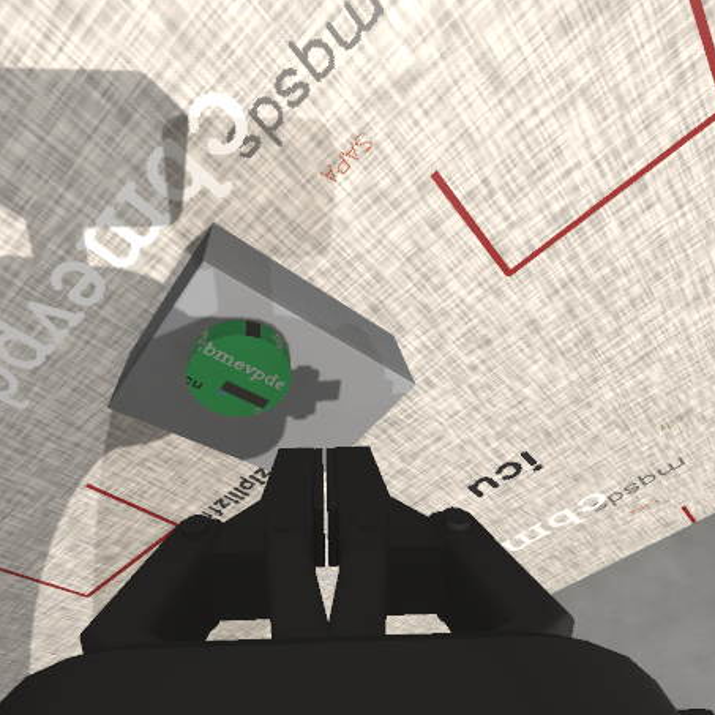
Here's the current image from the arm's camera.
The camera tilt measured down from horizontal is 52 deg.
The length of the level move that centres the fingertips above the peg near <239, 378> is 22mm.
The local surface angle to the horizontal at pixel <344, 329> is 90 deg.
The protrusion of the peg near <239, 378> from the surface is 8mm.
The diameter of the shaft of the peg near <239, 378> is 31mm.
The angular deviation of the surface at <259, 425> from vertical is 90 deg.
